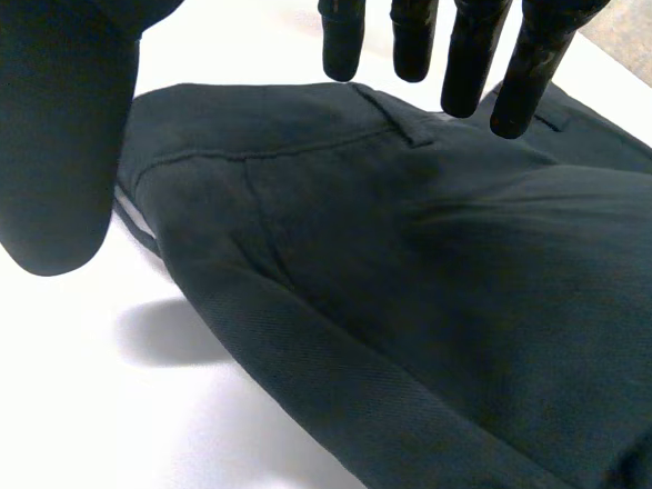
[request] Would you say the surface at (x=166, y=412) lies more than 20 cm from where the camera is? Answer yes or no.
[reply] yes
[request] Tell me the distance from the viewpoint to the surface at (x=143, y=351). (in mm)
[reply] Looks like 301 mm.
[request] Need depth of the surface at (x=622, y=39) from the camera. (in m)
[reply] 0.737 m from the camera.
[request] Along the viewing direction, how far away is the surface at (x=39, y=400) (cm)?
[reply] Roughly 27.4 cm from the viewpoint.
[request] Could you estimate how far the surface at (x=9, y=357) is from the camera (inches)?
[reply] The surface at (x=9, y=357) sits about 11.2 in away.
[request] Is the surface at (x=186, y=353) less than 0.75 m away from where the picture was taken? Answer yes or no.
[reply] yes
